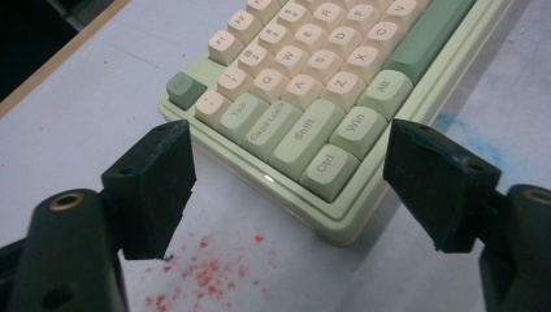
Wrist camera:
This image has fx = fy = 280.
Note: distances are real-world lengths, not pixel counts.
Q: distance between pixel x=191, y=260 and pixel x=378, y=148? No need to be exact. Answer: 111 mm
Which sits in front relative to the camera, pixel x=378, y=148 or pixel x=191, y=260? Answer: Pixel x=378, y=148
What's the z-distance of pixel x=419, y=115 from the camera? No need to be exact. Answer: 127 mm
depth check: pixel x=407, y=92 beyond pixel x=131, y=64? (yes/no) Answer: No
